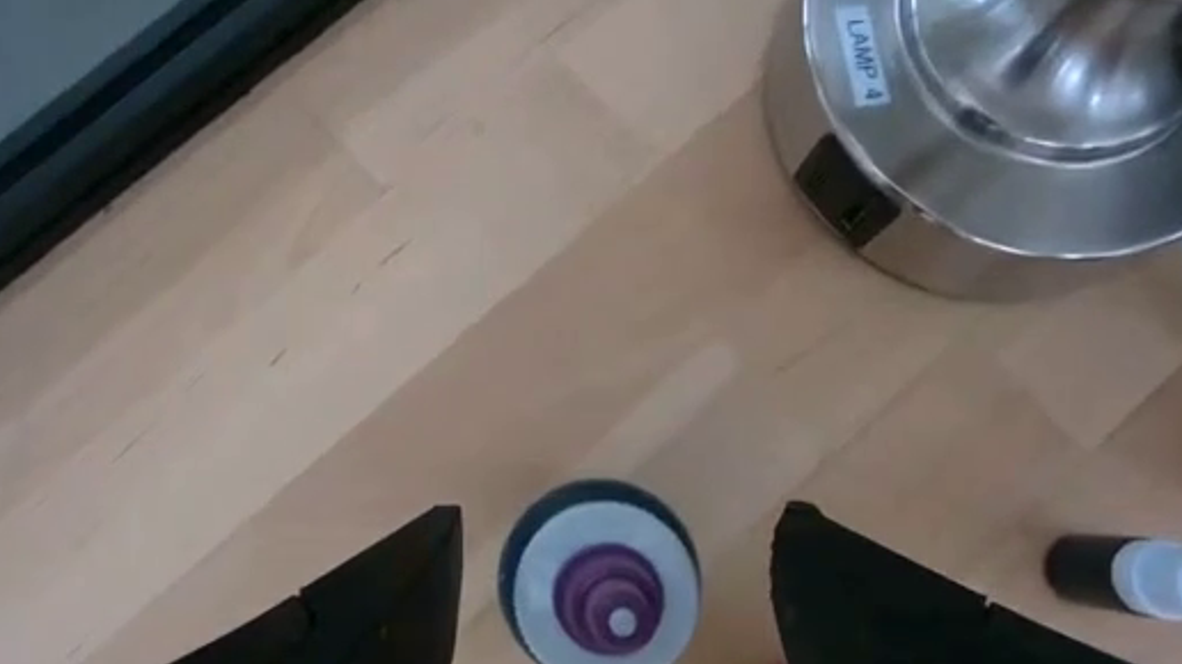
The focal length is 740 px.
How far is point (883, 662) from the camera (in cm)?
7.3
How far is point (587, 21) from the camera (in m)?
0.22
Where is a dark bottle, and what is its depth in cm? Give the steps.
Position in the image: (1153, 580)
Edges: (1148, 616), (1156, 539)
Size in the image = sqrt((1156 - 1148)^2 + (616 - 539)^2) = 77 px
Physical size ≈ 1.8 cm
Depth = focal length * physical size / size in the image = 740 * 1.8 / 77 = 17.3 cm
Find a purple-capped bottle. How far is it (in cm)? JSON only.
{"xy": [608, 605], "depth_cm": 10.4}
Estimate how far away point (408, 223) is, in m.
0.21
